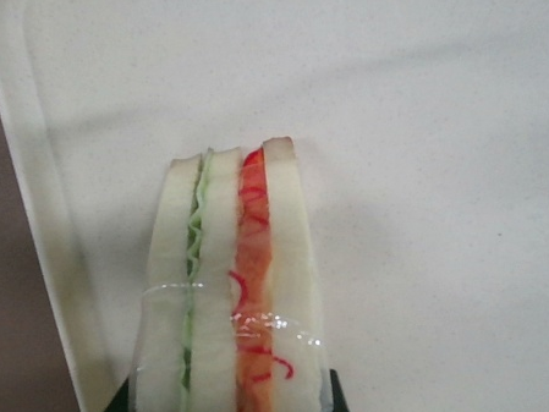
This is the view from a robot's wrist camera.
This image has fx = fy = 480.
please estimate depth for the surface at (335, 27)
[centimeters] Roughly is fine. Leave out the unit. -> 18
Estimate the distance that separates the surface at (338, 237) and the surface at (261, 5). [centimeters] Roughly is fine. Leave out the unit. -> 9
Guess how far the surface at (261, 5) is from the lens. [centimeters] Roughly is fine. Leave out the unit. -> 18
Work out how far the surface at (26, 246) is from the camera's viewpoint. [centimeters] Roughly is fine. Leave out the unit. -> 19
